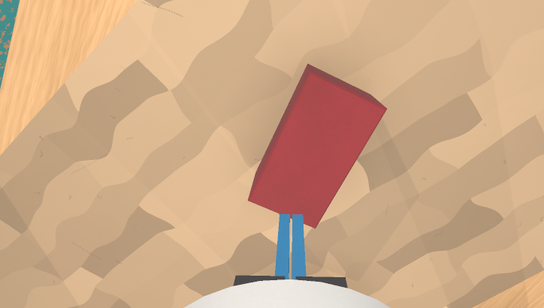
Query: Depth reading at the block at pixel 315,146? Tell me briefly.
Result: Roughly 16.0 cm.
Query: the depth at point 521,176? Tell me briefly.
Result: Point 521,176 sits about 19.9 cm away.
Query: does the camera sit more than 52 cm from point 142,249
Result: Nope
Query: Of point 470,66 and point 415,182, which has the smaller depth? Tell me briefly.
Result: Point 470,66 is closest.
Query: Depth to point 199,36, please. Tell me briefly.
Result: About 18.2 cm from the camera.
Query: i need the depth for point 189,150
Tell me briefly.
Result: About 21.0 cm.
Query: How much is the distance from point 397,91 to the block at pixel 315,146? Tell me briefly.
Result: Around 6.9 cm.
